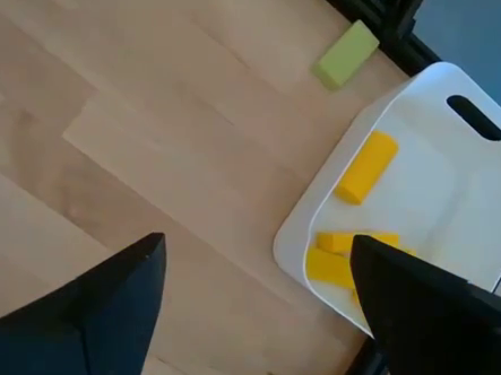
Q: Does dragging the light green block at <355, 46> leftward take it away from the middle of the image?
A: no
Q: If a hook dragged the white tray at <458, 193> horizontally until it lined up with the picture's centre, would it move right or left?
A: left
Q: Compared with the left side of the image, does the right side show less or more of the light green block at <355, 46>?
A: more
